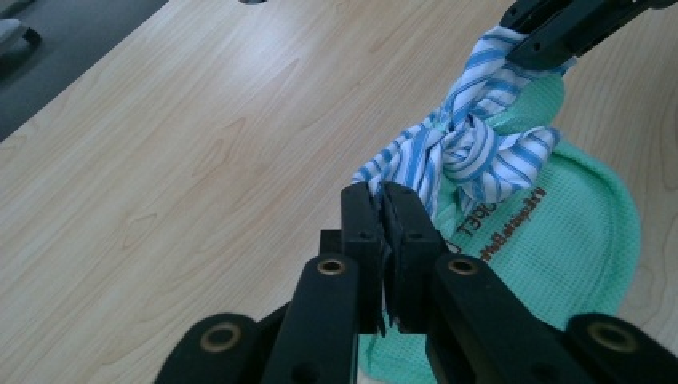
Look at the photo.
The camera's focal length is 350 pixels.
Query: How far does the spot at (154, 85) lie from the point of view of this shot (inches)? Tell me briefly.
Result: The spot at (154, 85) sits about 12.3 inches away.
Query: How far is the spot at (274, 194) from where the picture was taken (inches)? Tell me briefly.
Result: 9.6 inches or so.
Query: The spot at (370, 87) is how far from the camera (inches)? Tell me briefly.
Result: I'd estimate 10.8 inches.
Query: I'd like to know how much farther the spot at (279, 162) is than the spot at (611, 231) from where the camera is. Measure in inches. Tell me briefly.
Result: Just about 2.4 inches.
Query: Find the distance between the spot at (223, 359) and the camera. Measure in inches. Tell me briefly.
Result: Around 2.1 inches.
Query: Depth to the spot at (192, 277), please. Measure in inches. Tell me briefly.
Result: The depth is 8.9 inches.
